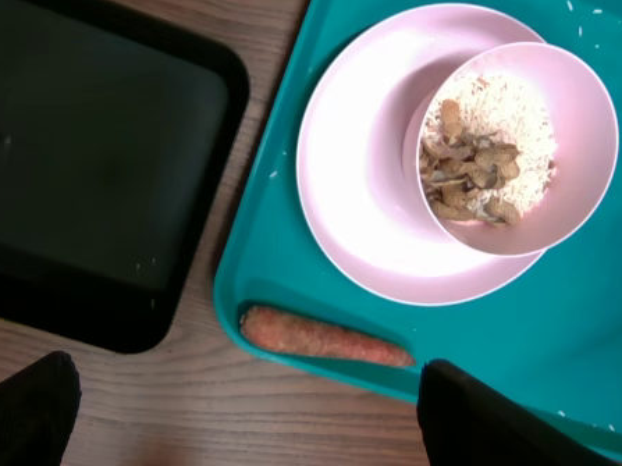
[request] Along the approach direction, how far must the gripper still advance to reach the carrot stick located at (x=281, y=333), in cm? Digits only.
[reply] 15.4
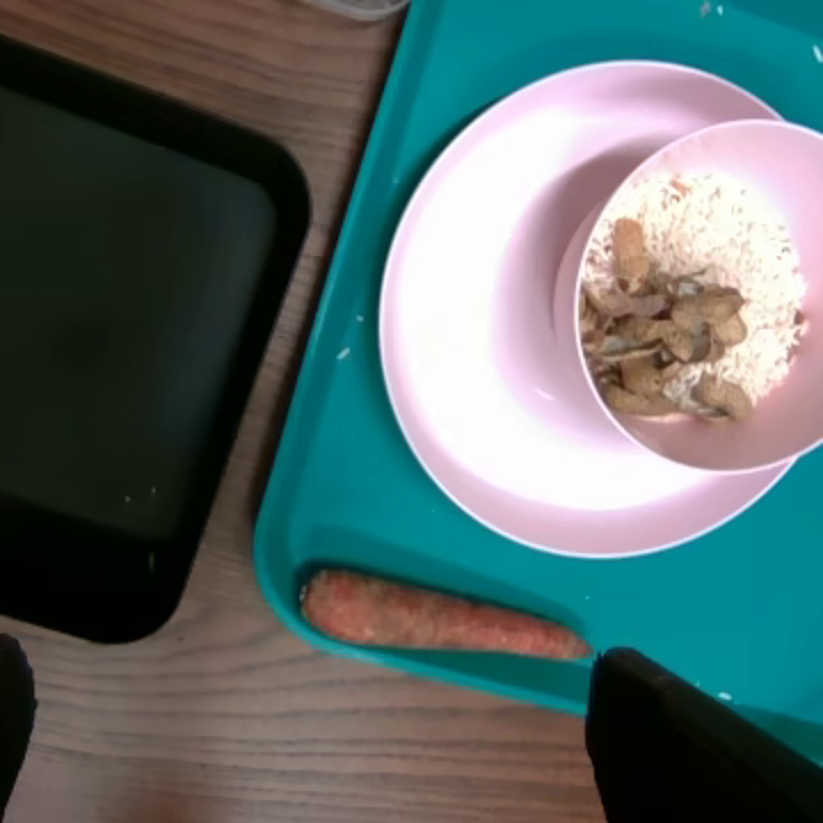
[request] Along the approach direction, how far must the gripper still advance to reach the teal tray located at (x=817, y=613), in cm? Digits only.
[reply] 18.6
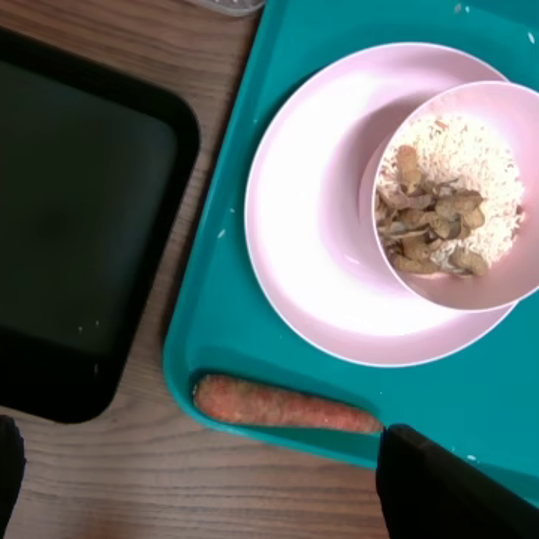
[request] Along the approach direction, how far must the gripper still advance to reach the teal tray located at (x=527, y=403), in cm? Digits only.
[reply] 18.6
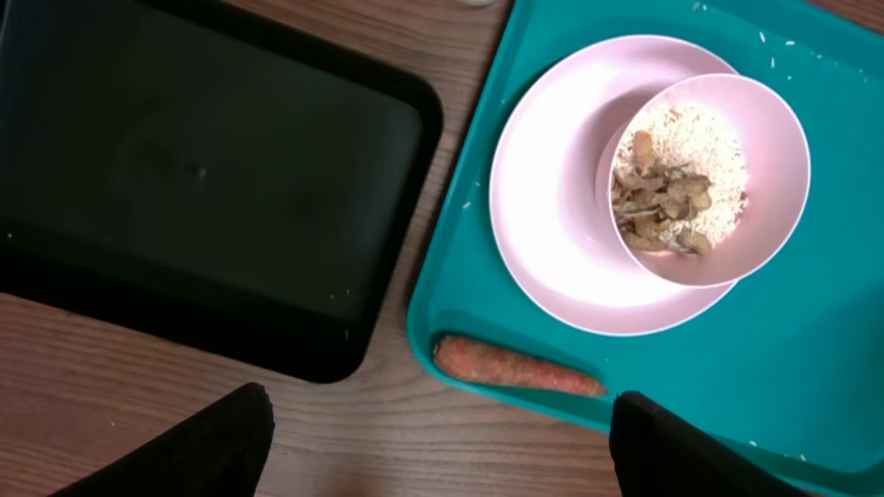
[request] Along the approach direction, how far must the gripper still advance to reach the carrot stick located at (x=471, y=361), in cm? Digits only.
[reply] 15.6
